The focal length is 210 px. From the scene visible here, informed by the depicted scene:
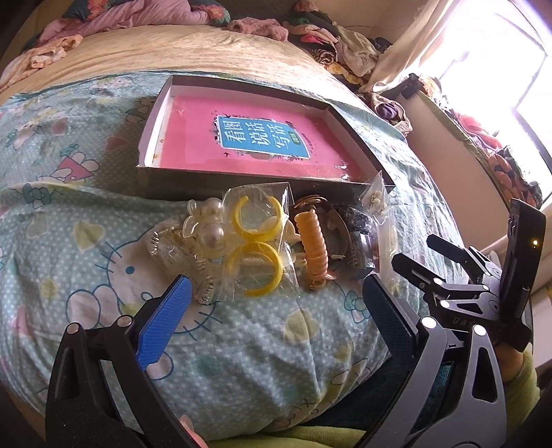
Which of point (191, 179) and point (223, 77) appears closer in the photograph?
point (191, 179)

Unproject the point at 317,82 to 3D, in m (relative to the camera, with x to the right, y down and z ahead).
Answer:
(0.148, -0.482, 0.626)

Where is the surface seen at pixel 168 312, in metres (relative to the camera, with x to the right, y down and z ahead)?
(-0.048, 0.042, 0.081)

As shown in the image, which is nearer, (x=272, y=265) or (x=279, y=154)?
(x=272, y=265)

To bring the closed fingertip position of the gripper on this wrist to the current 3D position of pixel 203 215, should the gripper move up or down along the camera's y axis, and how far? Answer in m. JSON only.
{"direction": "up", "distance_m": 0.038}

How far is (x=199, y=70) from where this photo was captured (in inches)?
14.14

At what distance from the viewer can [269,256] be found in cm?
13.5

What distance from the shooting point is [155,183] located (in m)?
0.146

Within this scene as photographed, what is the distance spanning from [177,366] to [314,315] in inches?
4.62

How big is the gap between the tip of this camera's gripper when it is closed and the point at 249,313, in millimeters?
44

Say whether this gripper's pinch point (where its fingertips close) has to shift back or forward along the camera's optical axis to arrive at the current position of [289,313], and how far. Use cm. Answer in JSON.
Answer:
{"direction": "forward", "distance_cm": 2.9}

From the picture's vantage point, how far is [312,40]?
1167 millimetres

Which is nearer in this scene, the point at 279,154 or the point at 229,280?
the point at 229,280

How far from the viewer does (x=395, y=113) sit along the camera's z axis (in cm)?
129.4

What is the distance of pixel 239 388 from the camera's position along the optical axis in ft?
0.382

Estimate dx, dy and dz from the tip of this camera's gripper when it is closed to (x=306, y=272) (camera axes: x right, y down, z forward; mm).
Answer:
(29, 13, 59)

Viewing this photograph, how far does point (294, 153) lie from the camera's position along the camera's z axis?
0.897 feet

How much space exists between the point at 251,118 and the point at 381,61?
1.789m

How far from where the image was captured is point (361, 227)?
0.224 m

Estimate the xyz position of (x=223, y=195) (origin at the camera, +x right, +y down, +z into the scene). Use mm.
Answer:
(-45, -21, 179)

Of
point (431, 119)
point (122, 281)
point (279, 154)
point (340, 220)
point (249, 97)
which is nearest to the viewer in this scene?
point (122, 281)

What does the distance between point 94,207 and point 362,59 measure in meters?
1.904

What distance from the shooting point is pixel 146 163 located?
15.9cm

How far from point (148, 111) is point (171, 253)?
0.221 meters

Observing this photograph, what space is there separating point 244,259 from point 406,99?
214.1 cm

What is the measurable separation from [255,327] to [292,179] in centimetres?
12.6

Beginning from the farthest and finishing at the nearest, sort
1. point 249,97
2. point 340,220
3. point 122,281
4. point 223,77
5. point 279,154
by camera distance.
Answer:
point 223,77
point 249,97
point 279,154
point 340,220
point 122,281
